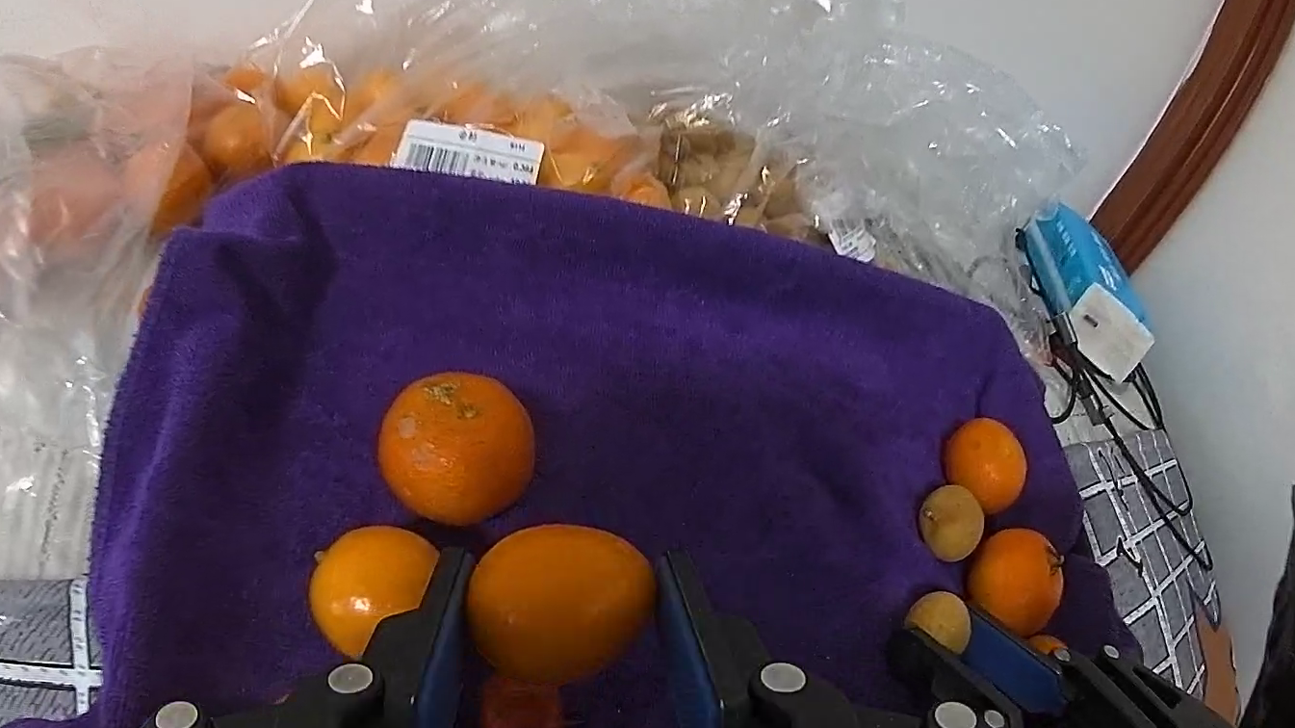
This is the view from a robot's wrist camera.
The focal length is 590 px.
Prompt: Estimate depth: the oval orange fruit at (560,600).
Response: The oval orange fruit at (560,600) lies at roughly 10.2 cm from the camera.

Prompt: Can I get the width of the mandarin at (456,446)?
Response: From the image, the width of the mandarin at (456,446) is estimated at 4.0 cm.

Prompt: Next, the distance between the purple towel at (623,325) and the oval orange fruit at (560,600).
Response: A straight line from the purple towel at (623,325) to the oval orange fruit at (560,600) would be 13.0 cm long.

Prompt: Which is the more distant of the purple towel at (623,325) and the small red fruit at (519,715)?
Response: Comparing the purple towel at (623,325) with the small red fruit at (519,715), the object at greater depth is the purple towel.

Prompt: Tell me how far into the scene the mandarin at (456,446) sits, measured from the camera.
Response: Judging by eye, the mandarin at (456,446) is 14.1 cm from the camera.

